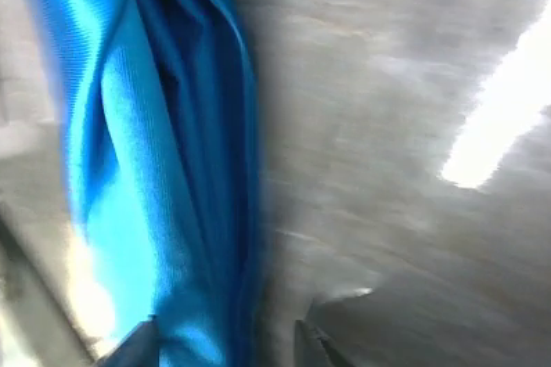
Give me the depth of the cloth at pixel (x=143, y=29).
about 128 millimetres
Tell me whether the cloth is left or right of the end effector.
left
